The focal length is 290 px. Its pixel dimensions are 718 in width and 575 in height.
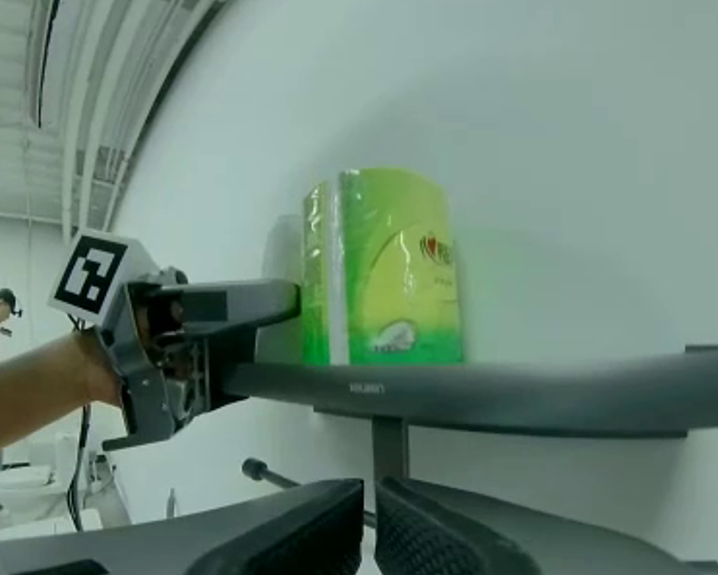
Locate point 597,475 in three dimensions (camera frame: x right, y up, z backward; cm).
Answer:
(14.0, -10.5, -11.8)

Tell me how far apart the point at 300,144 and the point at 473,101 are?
210mm

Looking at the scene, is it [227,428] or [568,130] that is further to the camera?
[227,428]

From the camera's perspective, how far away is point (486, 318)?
0.177 m

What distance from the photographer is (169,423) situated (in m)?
0.171

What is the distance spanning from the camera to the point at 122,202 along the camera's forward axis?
6.643 feet

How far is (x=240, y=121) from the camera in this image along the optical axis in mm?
489

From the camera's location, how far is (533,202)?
167 millimetres

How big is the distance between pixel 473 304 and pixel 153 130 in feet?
6.339

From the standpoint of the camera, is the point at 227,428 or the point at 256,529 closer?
the point at 256,529

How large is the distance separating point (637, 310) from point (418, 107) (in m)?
0.224

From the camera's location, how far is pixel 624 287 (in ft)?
0.417

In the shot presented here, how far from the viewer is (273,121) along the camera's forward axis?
401 mm

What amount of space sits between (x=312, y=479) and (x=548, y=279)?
280 millimetres

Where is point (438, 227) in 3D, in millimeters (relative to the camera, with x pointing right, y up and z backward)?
(41, 32, -150)

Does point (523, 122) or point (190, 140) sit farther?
point (190, 140)

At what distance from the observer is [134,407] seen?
16.6cm
